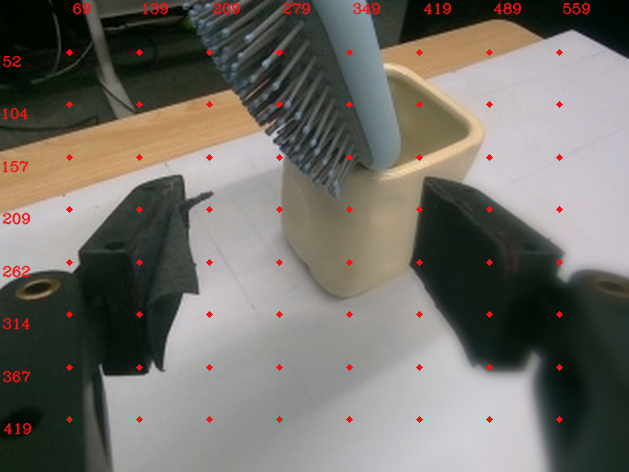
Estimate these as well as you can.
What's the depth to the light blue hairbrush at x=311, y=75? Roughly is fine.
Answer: ~129 millimetres
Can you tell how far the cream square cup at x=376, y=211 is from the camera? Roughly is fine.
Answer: ~203 millimetres
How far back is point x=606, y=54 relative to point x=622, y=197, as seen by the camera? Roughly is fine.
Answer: ~147 millimetres
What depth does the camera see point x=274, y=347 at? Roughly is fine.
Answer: ~250 millimetres
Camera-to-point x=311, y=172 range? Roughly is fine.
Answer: ~160 millimetres
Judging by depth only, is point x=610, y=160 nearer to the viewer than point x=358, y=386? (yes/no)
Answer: no
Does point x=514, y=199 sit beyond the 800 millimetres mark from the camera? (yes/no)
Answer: no
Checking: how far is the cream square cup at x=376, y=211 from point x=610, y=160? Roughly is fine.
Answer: ~307 millimetres
